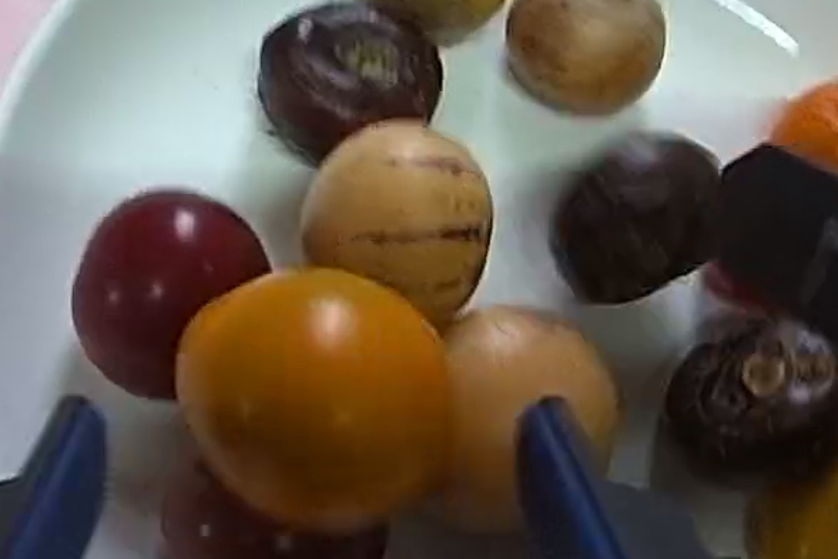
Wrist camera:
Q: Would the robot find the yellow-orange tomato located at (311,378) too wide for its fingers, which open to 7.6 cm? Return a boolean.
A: false
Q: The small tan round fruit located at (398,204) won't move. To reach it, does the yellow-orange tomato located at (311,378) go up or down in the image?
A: up
